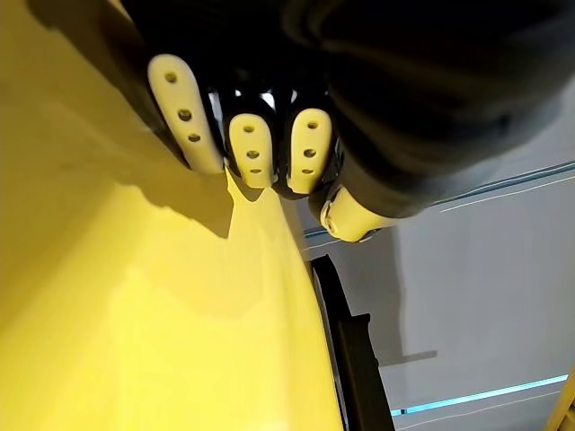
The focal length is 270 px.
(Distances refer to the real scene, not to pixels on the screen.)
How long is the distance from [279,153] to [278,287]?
0.087m

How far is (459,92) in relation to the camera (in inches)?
1.65

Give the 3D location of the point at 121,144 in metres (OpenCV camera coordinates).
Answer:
(-0.049, -0.022, 0.075)

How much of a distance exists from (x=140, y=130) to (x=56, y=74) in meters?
0.022

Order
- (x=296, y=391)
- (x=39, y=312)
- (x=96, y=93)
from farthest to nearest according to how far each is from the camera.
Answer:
(x=296, y=391) > (x=96, y=93) > (x=39, y=312)

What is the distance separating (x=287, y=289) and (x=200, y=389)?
0.098 m

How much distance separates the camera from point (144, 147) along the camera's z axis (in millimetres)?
82

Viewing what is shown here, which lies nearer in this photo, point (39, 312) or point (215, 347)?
point (39, 312)

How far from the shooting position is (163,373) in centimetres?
7.1

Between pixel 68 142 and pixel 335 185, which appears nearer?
pixel 68 142

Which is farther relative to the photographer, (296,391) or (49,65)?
(296,391)

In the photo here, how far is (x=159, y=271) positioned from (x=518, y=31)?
91 millimetres

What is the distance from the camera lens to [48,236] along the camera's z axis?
0.054 metres

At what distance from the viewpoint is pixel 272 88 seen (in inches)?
3.04

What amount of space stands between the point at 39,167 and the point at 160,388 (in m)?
0.059

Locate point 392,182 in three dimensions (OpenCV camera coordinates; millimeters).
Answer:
(23, -10, 65)

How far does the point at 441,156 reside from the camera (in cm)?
5.3

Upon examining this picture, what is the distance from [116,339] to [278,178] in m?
0.072

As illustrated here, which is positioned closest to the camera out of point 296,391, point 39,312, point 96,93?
point 39,312

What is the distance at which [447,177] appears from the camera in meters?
0.060

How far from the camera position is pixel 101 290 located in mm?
62

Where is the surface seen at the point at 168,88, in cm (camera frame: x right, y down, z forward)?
(-3.5, -3.6, 7.3)

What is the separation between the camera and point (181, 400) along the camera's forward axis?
0.242 ft
